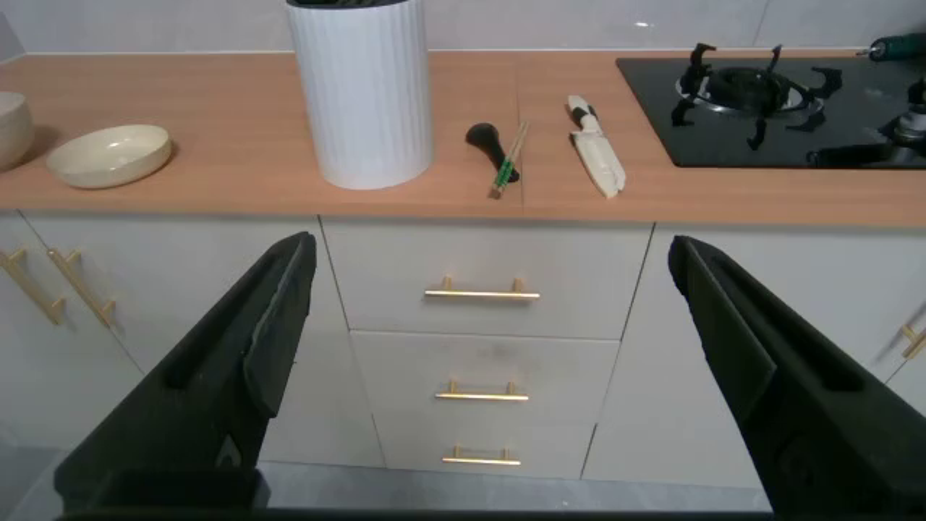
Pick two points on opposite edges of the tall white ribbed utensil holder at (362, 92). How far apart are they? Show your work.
Real size ~ 12.8 cm
Edges: (305, 96), (428, 88)
Apparent size = sqrt((428 - 305)**2 + (96 - 88)**2) = 123 px
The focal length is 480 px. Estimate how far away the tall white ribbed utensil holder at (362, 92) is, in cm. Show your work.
Distance = focal length * real size / apparent size = 480 * 12.8 / 123 = 50.0 cm
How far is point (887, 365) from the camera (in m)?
0.657
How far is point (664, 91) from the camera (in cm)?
74.2
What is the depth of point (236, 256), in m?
0.595
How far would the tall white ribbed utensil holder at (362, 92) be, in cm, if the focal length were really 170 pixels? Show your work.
Distance = focal length * real size / apparent size = 170 * 12.8 / 123 = 17.7 cm
